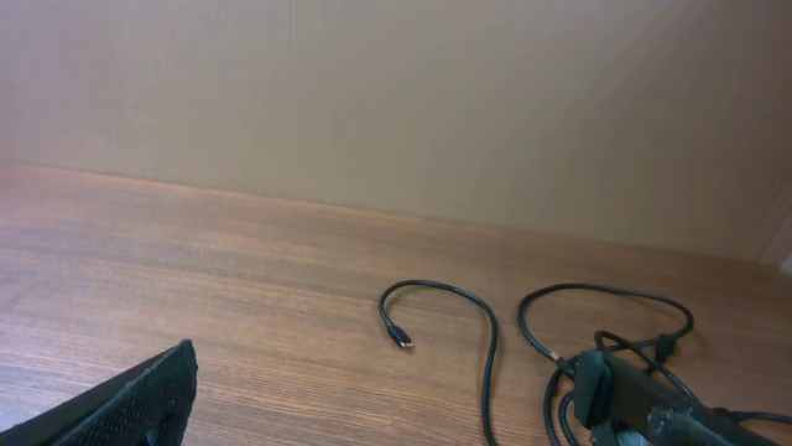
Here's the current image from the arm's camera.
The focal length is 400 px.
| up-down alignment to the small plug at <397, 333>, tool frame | 18.2 cm down |
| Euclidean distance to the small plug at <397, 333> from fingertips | 29.2 cm |
